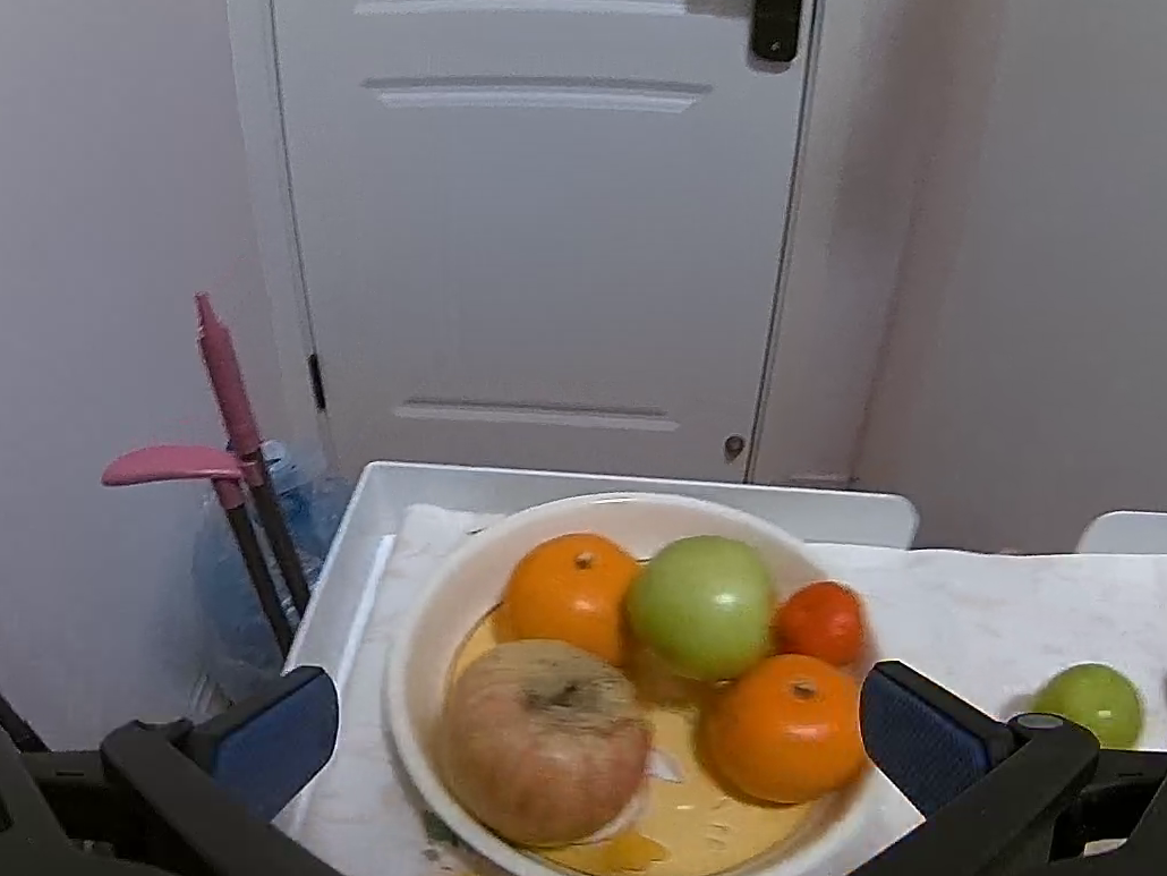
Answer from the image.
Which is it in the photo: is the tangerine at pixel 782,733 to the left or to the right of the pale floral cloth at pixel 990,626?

left

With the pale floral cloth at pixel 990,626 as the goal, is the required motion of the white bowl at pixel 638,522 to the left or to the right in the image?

right

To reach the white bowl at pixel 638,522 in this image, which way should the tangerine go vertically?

up

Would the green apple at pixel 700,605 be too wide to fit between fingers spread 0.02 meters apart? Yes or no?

yes

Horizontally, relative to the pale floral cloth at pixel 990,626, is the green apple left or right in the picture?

left

